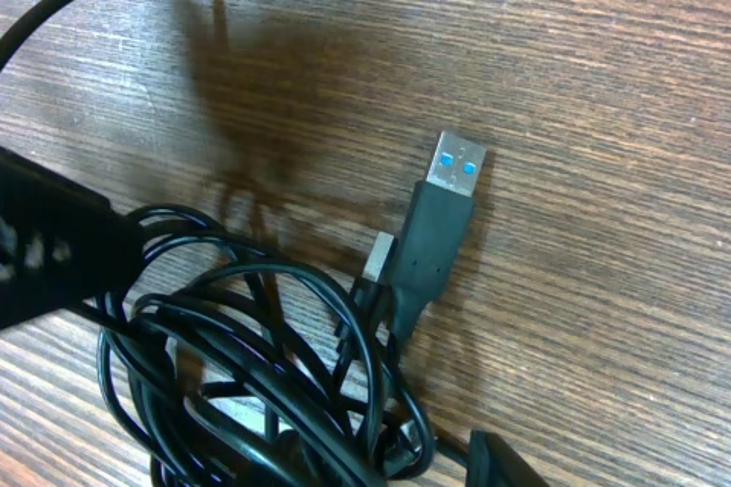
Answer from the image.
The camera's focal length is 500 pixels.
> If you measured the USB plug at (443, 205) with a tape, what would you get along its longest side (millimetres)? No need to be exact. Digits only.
51
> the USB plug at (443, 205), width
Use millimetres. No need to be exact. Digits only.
14
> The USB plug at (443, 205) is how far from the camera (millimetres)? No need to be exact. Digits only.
116
